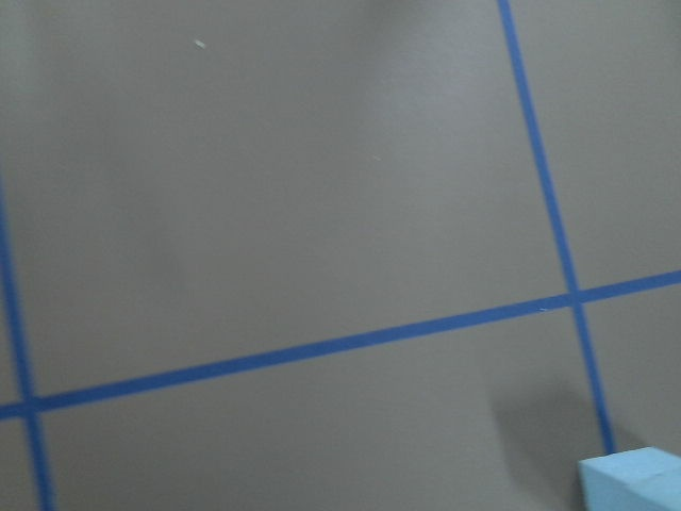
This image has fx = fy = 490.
(1) For this image, is the camera closer to the surface at column 667, row 252 or not, when compared with the surface at column 35, row 362? Reply YES or NO.
Solution: NO
(2) If I'm looking through this camera, how far away is the surface at column 590, row 78? Measure in cm.
Solution: 40.7
(3) does the surface at column 120, row 237 sit further than 18 cm away from the lens
Reply YES or NO.
Solution: YES
(4) I'd like to know the distance between the surface at column 667, row 252 and the surface at column 35, row 362. Measure in cm.
Solution: 48.2
